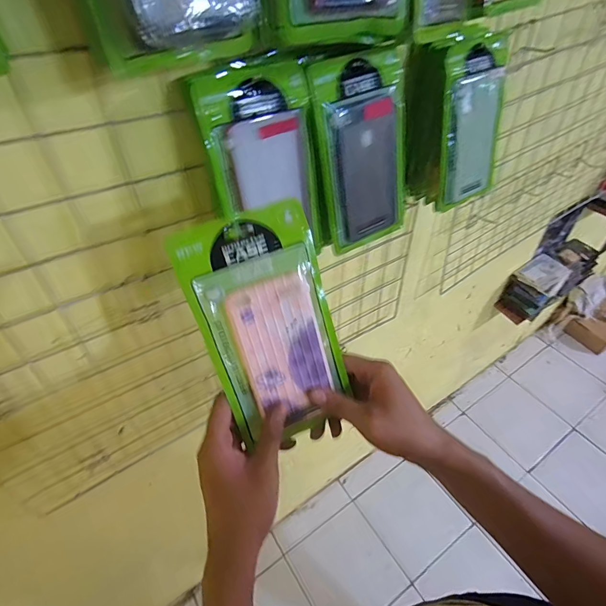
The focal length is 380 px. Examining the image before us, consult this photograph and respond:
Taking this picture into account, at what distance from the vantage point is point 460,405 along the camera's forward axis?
1600 millimetres

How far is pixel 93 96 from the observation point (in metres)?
0.336

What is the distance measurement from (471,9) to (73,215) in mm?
450

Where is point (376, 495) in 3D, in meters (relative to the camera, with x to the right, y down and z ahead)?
(0.261, 0.678, 1.354)

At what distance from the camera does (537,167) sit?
0.831 m

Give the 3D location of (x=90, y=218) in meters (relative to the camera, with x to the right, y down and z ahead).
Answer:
(-0.217, -0.087, 0.393)

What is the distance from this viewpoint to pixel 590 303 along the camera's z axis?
1.789m

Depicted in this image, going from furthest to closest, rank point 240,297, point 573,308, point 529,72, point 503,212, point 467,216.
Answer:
point 573,308, point 503,212, point 467,216, point 529,72, point 240,297

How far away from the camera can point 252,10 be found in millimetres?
270

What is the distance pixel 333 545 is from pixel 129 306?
119.4cm

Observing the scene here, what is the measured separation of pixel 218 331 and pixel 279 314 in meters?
0.053

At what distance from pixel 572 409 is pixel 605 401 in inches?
6.10

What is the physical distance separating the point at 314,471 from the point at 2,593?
915 millimetres

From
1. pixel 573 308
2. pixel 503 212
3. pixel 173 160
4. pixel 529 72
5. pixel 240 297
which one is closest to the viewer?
pixel 240 297

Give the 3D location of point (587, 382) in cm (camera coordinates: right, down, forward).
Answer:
(123.2, 34.6, 166.6)

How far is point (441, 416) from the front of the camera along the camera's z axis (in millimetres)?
1572

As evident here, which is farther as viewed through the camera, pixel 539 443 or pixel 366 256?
pixel 539 443

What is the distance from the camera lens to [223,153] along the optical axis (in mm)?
369

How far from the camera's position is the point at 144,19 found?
0.237m

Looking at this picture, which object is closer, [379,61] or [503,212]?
[379,61]

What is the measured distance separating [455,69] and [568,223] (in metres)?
0.989

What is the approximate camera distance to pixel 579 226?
1422mm
